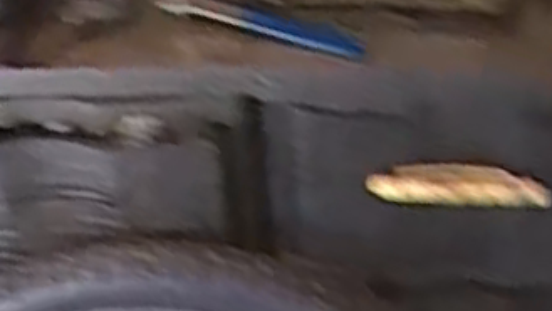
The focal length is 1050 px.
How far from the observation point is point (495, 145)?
2.878 feet

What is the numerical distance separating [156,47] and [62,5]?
0.290 ft

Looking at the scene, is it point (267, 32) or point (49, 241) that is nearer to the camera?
point (267, 32)

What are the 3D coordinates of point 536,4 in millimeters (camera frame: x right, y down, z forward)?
(219, -127, 895)

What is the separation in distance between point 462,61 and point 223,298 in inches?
11.37

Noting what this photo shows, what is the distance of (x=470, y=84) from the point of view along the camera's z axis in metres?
0.862

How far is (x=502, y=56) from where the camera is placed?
0.891 m

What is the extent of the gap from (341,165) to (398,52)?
108 mm

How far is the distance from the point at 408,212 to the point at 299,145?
11.1cm

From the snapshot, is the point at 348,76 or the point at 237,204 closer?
the point at 348,76

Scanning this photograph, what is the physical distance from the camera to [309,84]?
85.8 centimetres

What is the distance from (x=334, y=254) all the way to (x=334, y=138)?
0.137 metres

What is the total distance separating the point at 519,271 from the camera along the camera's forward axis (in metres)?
0.947

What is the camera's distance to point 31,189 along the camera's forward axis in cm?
92.7

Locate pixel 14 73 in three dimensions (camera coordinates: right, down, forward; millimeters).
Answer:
(-216, -68, 863)

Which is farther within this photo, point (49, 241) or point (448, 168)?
point (49, 241)

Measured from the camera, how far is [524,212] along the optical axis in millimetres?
901

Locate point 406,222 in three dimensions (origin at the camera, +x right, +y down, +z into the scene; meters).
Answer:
(0.114, 0.059, 0.919)

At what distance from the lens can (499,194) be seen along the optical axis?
0.893 m

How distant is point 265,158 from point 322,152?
0.059 meters

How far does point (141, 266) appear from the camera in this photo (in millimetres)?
917
